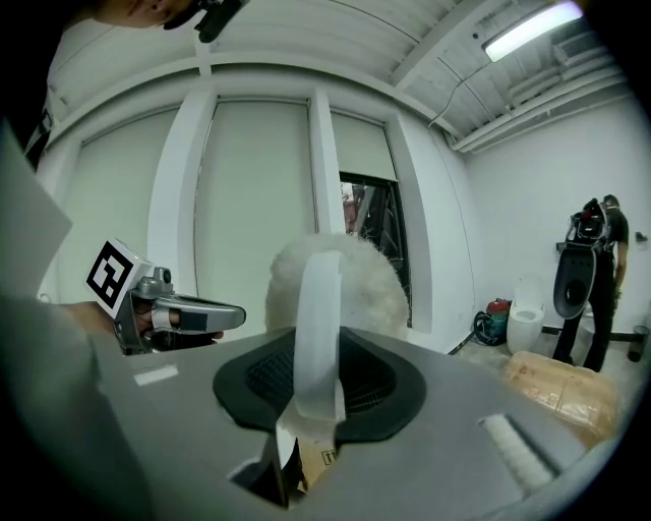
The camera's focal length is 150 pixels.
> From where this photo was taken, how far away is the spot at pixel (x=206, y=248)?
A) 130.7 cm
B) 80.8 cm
B
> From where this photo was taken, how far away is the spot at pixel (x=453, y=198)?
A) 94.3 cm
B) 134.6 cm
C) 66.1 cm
B
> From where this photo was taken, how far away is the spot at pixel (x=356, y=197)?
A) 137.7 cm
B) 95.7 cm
A
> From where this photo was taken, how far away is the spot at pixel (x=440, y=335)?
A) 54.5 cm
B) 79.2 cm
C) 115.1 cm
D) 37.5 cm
C
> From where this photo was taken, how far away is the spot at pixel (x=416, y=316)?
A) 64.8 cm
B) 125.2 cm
B
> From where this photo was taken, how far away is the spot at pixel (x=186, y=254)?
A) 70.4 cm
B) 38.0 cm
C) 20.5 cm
A
